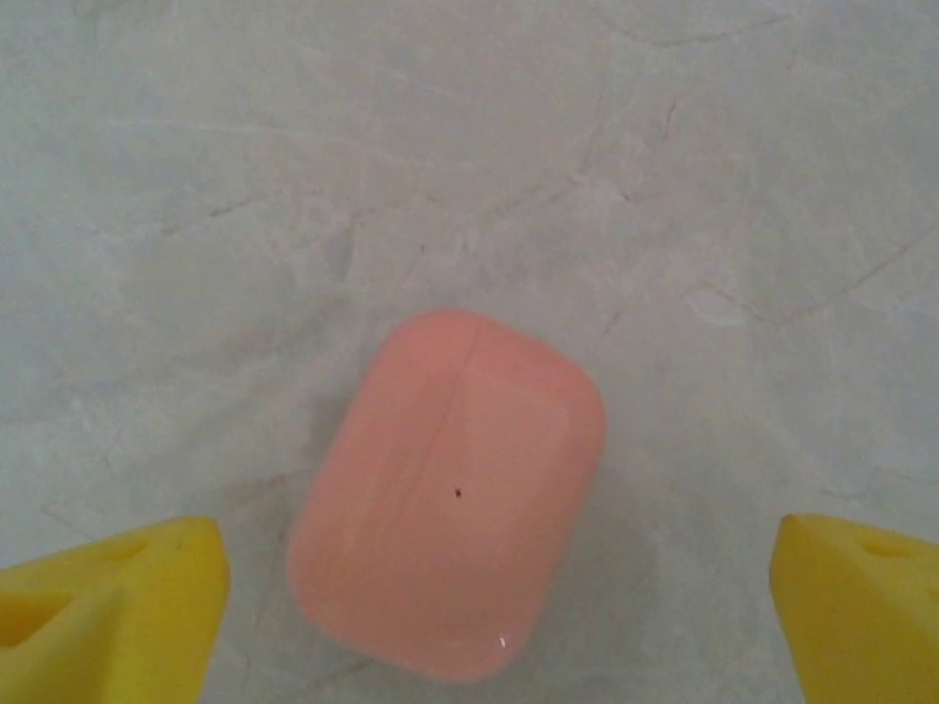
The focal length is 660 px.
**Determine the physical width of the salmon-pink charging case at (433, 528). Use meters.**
It's about 0.043 m across.

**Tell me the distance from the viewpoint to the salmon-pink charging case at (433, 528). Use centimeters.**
It's 10.6 cm away.

